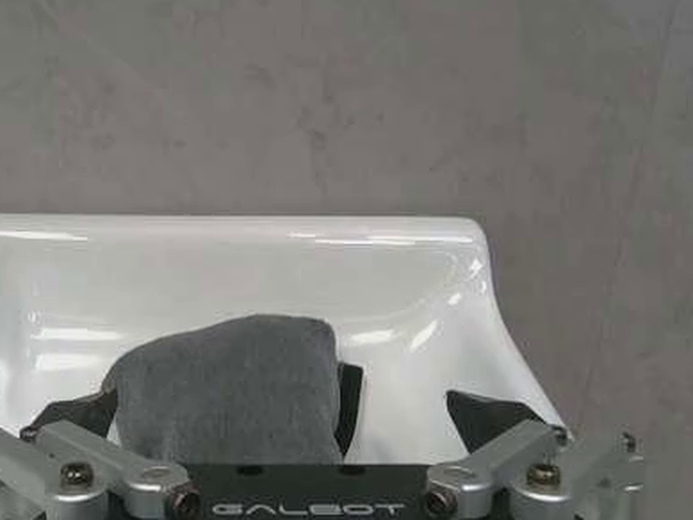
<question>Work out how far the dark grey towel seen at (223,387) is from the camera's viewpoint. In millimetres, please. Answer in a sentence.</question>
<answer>The z-distance from the camera to the dark grey towel seen at (223,387) is 243 mm.</answer>
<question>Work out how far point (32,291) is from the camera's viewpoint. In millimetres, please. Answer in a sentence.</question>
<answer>The z-distance from the camera to point (32,291) is 301 mm.</answer>
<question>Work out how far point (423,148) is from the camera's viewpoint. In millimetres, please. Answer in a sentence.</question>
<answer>The z-distance from the camera to point (423,148) is 331 mm.</answer>
